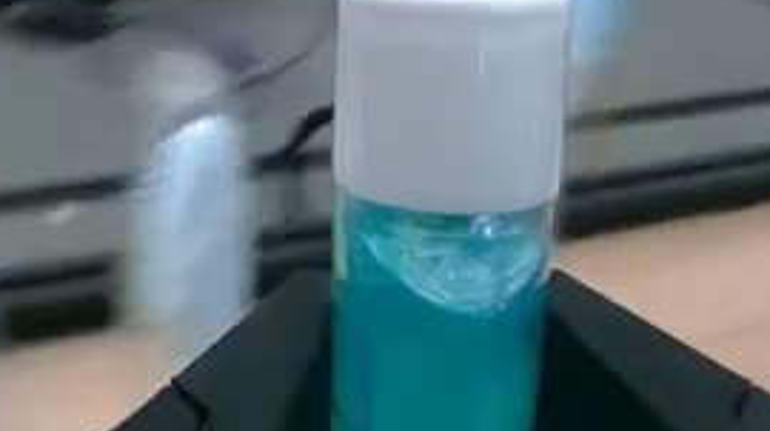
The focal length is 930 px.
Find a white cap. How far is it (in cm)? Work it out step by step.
Pixel: (449, 44)
Opposite edges: (339, 91), (567, 98)
Size in the image = √((567 − 339)² + (98 − 91)²) = 228 px
Physical size ≈ 2.1 cm
Distance from the camera = focal length × physical size ÷ size in the image = 930 × 2.1 ÷ 228 = 8.6 cm
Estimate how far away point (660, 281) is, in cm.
36.8
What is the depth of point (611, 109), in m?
2.180
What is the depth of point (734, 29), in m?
2.603
